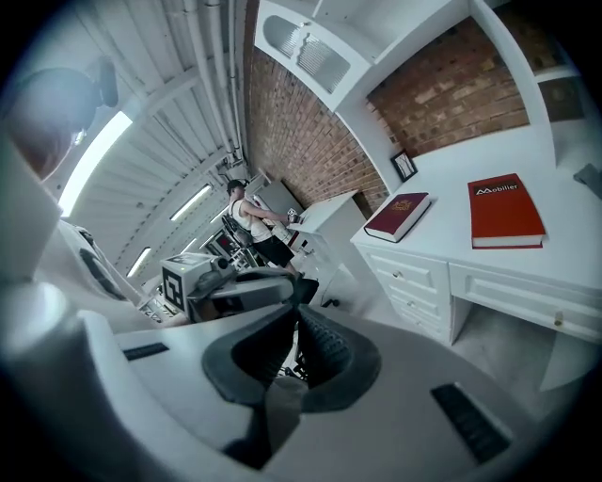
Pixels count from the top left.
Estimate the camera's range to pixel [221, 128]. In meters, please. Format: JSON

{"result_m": 1.57}

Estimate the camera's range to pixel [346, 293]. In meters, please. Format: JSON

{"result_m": 1.37}

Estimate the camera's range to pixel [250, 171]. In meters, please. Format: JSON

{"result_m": 3.69}

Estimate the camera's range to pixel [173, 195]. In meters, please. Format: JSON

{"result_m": 2.34}

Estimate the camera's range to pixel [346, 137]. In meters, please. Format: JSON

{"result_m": 0.94}

